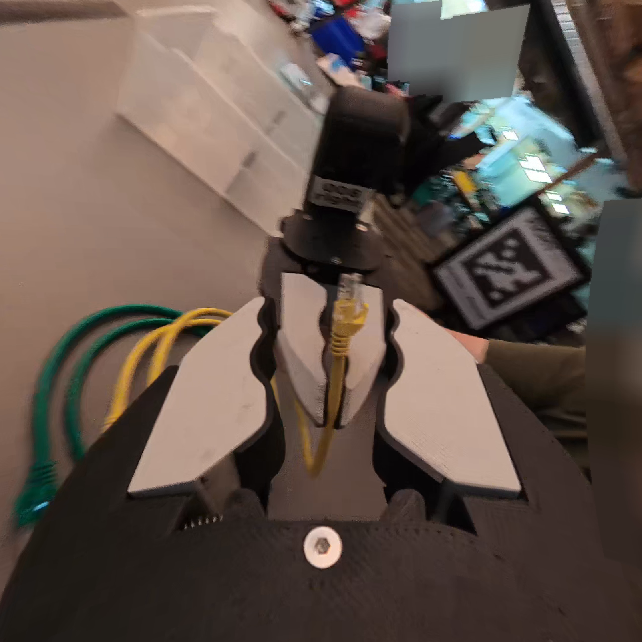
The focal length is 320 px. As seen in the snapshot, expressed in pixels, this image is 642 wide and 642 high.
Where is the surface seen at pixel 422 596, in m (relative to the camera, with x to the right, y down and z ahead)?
(0.014, 0.038, 0.044)

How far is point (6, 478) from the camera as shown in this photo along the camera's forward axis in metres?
0.170

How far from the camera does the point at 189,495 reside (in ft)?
0.205

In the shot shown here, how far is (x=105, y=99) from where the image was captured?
1.192 ft

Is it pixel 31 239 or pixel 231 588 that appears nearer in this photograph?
pixel 231 588

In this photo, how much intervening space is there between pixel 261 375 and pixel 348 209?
173mm

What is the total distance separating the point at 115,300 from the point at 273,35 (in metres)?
1.344

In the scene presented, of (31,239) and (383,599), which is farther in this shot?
(31,239)

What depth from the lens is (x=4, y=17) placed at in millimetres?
324

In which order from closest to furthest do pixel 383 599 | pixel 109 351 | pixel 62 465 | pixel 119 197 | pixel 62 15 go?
pixel 383 599
pixel 62 465
pixel 109 351
pixel 119 197
pixel 62 15

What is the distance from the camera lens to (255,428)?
0.243ft

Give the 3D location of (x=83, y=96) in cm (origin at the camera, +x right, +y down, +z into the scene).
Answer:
(-24.3, -23.1, 34.4)

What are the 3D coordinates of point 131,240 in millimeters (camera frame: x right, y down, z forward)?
(-168, -72, 295)

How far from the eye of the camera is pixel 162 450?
7.0 centimetres

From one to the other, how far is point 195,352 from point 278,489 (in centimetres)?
21.6

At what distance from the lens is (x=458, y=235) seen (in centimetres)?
481.0

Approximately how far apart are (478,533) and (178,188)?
0.415 metres

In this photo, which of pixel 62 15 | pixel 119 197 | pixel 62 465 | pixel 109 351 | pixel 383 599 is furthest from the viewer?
pixel 62 15

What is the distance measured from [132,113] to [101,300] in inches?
9.63

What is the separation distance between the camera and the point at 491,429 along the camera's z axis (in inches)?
2.81

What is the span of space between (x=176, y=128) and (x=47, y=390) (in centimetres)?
31.0

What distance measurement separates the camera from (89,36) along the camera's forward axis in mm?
400
